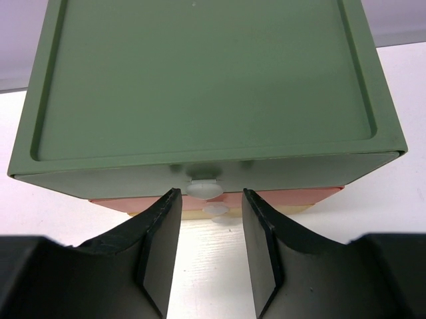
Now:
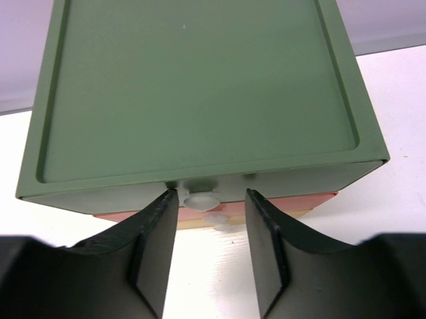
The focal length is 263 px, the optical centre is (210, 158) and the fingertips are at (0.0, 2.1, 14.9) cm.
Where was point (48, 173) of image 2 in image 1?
[44, 150]
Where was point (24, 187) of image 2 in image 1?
[17, 164]
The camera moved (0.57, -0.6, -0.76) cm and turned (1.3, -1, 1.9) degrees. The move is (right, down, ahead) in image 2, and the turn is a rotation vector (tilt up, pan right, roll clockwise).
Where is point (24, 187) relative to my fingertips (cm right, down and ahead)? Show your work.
In image 1: (17, 164)
Lens distortion: small
With the camera's turn undone = (17, 164) rotated by (-1.3, 1, -1.9) degrees = (24, 176)
Shift in y = 176 - 187 = -11 px
Pixels from centre = 176 - 158 = 18 px
Depth = (focal length * move down - pixels from centre * move ahead) / shift = (263 * (-0.6) - 18 * (-0.76)) / (-11) = (-157.8 - (-13.68)) / (-11) = -144.12 / (-11) = 13.1 cm
Right of the camera = (x - centre x) * depth / focal length = (24 - 210) * 13.1 / 263 = -9.3 cm
Down from the camera = (y - centre y) * depth / focal length = (187 - 158) * 13.1 / 263 = 1.4 cm
Offset = (right, down, depth) - fingertips = (-9.3, 1.4, 13.1) - (0.0, 2.1, 14.9) = (-9.3, -0.7, -1.8) cm
Between the fingers? no
